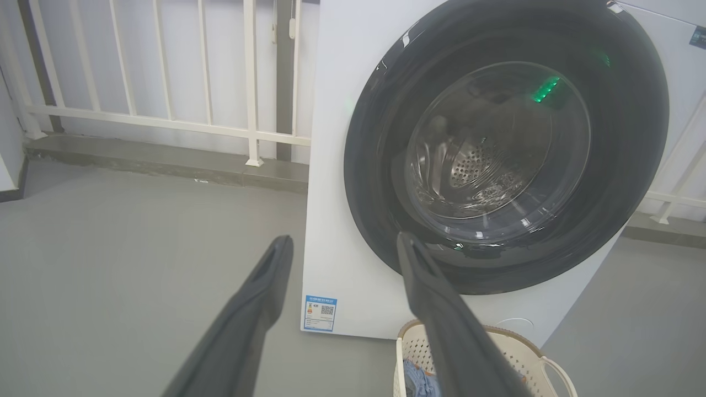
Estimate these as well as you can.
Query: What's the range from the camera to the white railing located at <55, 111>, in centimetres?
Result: Around 128.7 cm.
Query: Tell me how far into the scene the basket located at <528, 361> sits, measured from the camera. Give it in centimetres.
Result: Around 52.8 cm.
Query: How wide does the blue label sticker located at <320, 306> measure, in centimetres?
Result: Around 6.5 cm.
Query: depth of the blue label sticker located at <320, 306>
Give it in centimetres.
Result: Around 58.7 cm.
